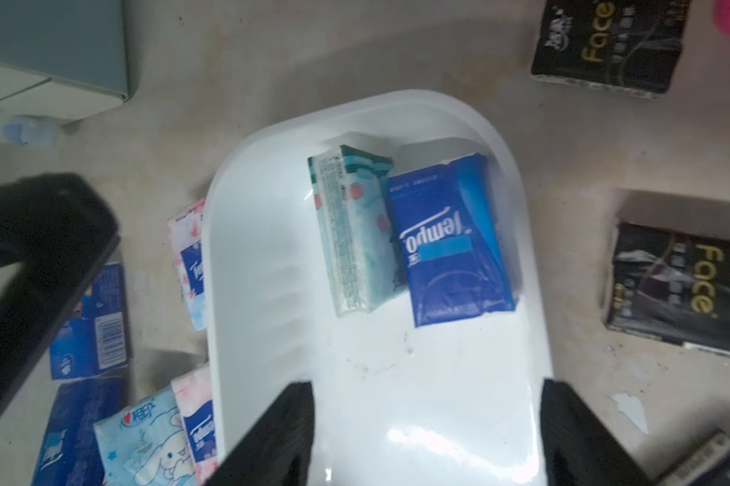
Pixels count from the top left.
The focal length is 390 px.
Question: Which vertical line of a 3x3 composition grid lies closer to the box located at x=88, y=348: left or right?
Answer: left

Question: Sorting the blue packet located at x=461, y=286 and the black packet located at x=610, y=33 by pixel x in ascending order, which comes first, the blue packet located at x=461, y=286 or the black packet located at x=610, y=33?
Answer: the blue packet

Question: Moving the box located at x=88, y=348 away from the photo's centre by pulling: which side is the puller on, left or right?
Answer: left

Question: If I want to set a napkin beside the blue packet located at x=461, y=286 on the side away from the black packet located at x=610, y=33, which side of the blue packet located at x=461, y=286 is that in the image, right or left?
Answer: left

